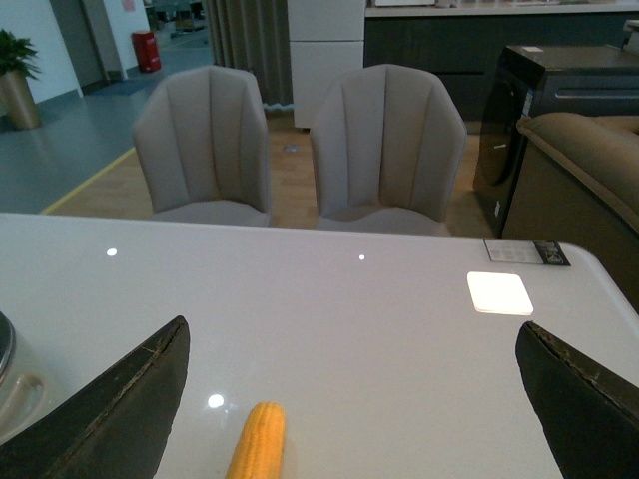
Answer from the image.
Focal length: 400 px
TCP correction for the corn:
Left by 0.067 metres and down by 0.279 metres
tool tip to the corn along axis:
0.154 metres
